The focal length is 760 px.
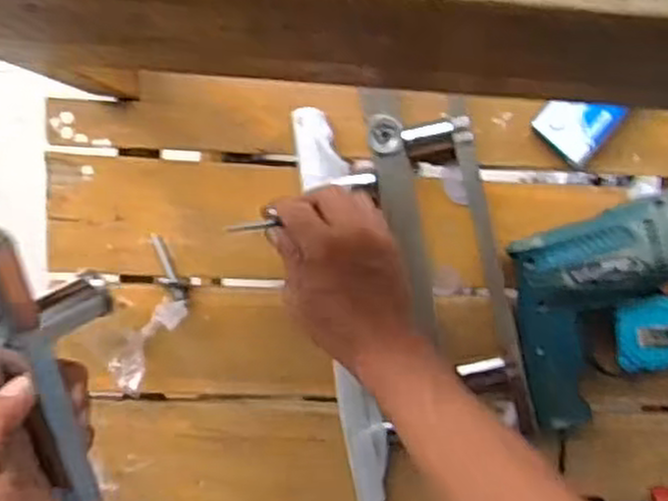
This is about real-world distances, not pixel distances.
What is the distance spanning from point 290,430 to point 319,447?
1.16 inches

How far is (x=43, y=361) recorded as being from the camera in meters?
0.45

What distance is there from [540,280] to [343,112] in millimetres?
210

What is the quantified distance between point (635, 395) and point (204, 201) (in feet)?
1.36

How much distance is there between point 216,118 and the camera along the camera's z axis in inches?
26.32

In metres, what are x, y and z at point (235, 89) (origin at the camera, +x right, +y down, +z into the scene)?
(-0.071, -0.127, 0.654)

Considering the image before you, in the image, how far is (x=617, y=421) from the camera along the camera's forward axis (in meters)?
0.66

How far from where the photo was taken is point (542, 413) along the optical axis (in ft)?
2.03

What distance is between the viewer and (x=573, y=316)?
59.8 cm

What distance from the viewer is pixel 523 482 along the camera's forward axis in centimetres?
42.4

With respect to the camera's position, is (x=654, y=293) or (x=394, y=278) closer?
(x=394, y=278)

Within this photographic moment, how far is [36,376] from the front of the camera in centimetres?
44.8

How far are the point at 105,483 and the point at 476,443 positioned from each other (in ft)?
1.23

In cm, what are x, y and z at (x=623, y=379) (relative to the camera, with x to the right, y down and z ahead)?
(26.0, 11.6, 64.1)

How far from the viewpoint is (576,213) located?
645 mm

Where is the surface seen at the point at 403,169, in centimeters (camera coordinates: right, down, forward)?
(6.1, -6.5, 63.0)

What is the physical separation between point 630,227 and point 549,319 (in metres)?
0.10

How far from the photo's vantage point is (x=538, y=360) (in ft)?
2.01

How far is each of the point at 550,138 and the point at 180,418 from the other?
1.295ft
